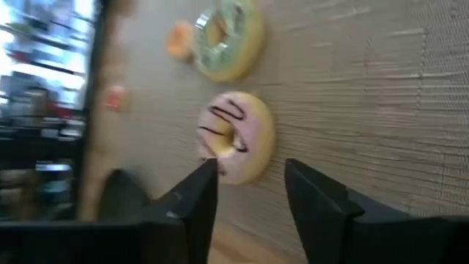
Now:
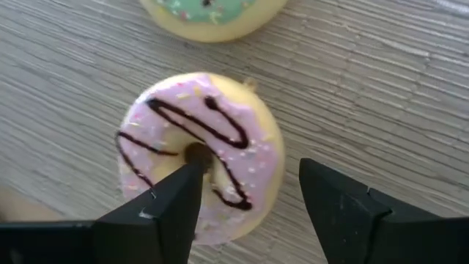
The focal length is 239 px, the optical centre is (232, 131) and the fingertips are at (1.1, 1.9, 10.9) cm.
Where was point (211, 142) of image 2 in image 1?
[232, 121]
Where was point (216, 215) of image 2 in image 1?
[234, 158]
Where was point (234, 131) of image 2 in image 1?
[240, 113]
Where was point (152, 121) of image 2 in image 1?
[210, 116]
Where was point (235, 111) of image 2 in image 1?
[241, 104]
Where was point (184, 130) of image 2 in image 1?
[222, 118]
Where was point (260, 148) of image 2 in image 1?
[251, 119]
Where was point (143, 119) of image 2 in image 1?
[207, 116]
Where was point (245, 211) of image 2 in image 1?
[245, 152]
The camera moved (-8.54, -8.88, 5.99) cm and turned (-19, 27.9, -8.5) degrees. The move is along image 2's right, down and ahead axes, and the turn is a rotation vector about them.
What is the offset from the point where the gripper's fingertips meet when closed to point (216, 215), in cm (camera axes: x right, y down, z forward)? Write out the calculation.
Same point in image 1: (234, 158)
Lens distortion: small
With the camera's turn undone = (234, 158) rotated by (19, -27.9, 8.5) degrees = (108, 65)
Shift in y = 65 - 215 = -150 px
Pixels from centre = 65 - 131 = -66 px
Depth = (focal length * move down - pixels from centre * move ahead) / shift = (239 * (-8.88) - (-66) * 5.99) / (-150) = (-2122.32 - (-395.34)) / (-150) = -1726.98 / (-150) = 11.5 cm
Right of the camera = (x - centre x) * depth / focal length = (216 - 232) * 11.5 / 239 = -0.8 cm
Down from the camera = (y - centre y) * depth / focal length = (215 - 131) * 11.5 / 239 = 4.0 cm
From the fingertips = (right, down, depth) - fingertips = (-0.8, 4.0, 11.5) - (1.1, 1.9, 10.9) = (-1.9, 2.1, 0.6) cm
Is that point where the fingertips would close? no
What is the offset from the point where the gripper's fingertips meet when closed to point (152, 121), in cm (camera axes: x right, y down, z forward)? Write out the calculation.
Same point in image 1: (210, 116)
Lens distortion: small
With the camera's turn undone = (210, 116) rotated by (19, -27.9, 8.5) degrees = (77, 3)
Shift in y = 3 - 121 = -118 px
Pixels from centre = 3 - 131 = -128 px
Depth = (focal length * move down - pixels from centre * move ahead) / shift = (239 * (-8.88) - (-128) * 5.99) / (-118) = (-2122.32 - (-766.72)) / (-118) = -1355.6 / (-118) = 11.5 cm
Right of the camera = (x - centre x) * depth / focal length = (152 - 232) * 11.5 / 239 = -3.8 cm
Down from the camera = (y - centre y) * depth / focal length = (121 - 131) * 11.5 / 239 = -0.5 cm
From the fingertips = (right, down, depth) - fingertips = (-3.8, -0.5, 11.5) - (1.1, 1.9, 10.9) = (-4.9, -2.4, 0.6) cm
Is that point where the fingertips would close? no
